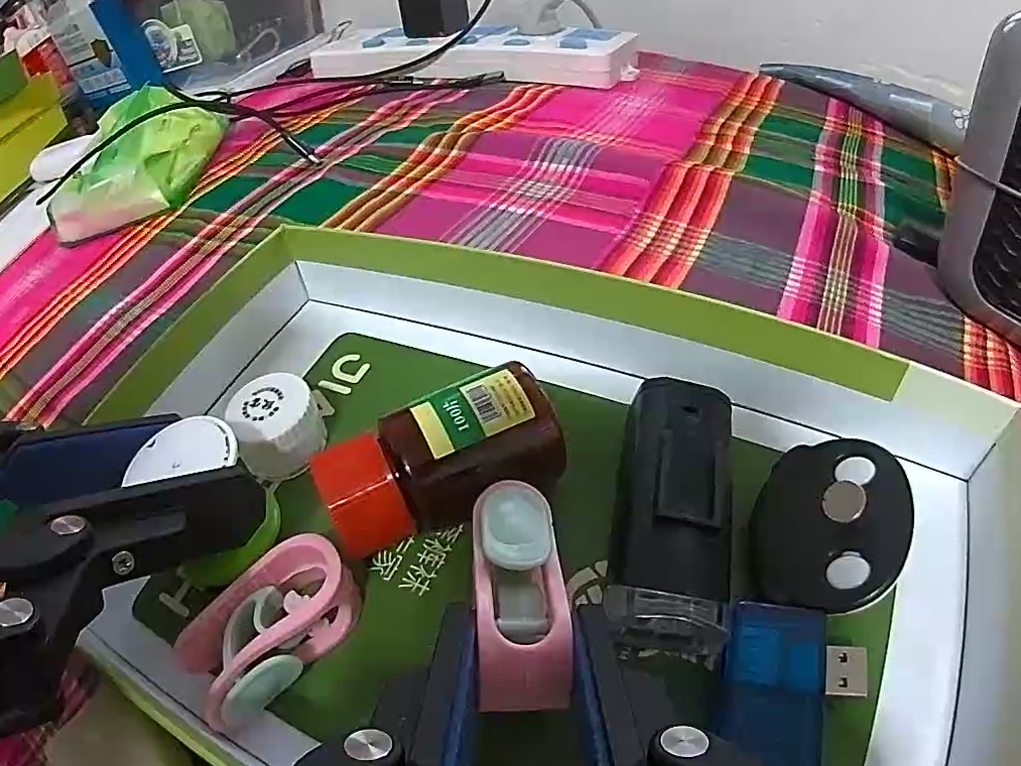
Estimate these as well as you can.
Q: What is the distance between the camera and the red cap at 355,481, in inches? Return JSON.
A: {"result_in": 5.2}
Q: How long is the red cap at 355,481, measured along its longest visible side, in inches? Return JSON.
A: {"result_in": 1.0}
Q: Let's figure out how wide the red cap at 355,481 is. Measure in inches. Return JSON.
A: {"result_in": 0.6}
